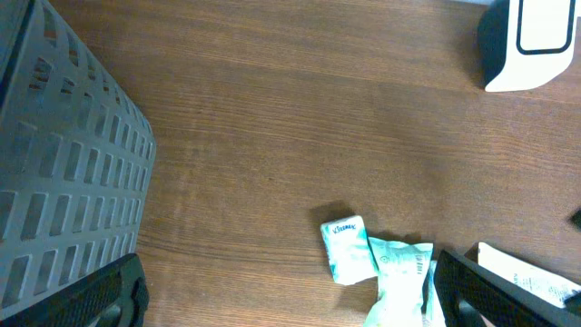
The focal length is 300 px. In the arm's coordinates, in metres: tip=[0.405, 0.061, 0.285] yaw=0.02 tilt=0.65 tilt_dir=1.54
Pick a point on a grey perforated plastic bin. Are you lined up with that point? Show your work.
Grey perforated plastic bin: at (77, 142)
Where the gripper would land if it went straight down: (281, 233)
Offset right in the picture ~ -0.151 m
Offset up in the picture ~ 0.070 m
Picture right, in the arm's axes = (cos(yaw), sin(yaw)) = (cos(0.02), sin(0.02)) = (1.000, 0.020)
Picture up, in the arm's axes = (-sin(yaw), cos(yaw)) = (-0.020, 1.000)
Move = offset right * picture right + offset up * picture up = -0.151 * (1.000, 0.020) + 0.070 * (-0.020, 1.000) = (-0.152, 0.067) m
New position = tip + move = (0.405, 0.061) + (-0.152, 0.067) = (0.253, 0.128) m
Distance to move = sqrt((-0.152)**2 + 0.067**2) = 0.166 m
Lined up (within 0.02 m)? 0.166 >= 0.02, so no
